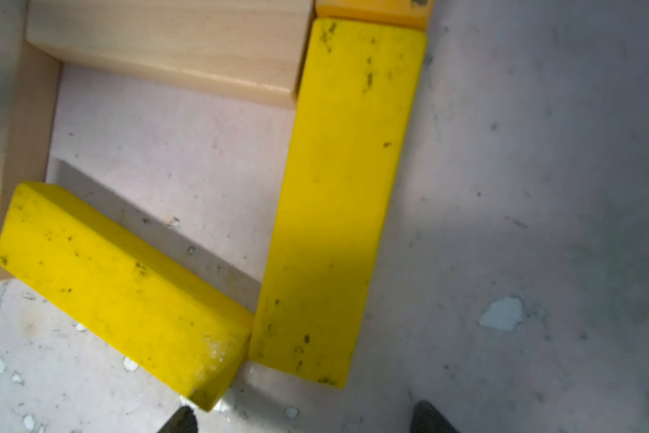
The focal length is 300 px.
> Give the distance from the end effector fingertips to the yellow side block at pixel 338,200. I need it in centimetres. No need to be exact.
6 cm
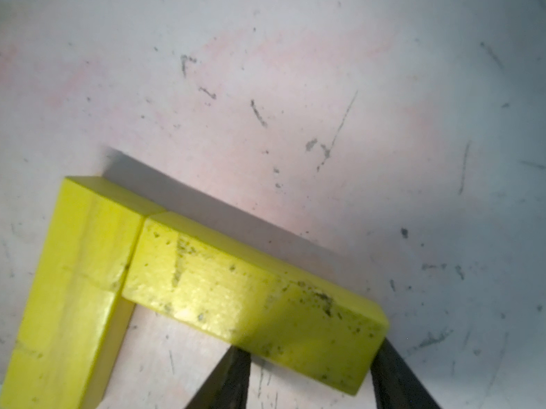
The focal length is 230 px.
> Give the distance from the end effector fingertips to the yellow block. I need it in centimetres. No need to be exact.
3 cm
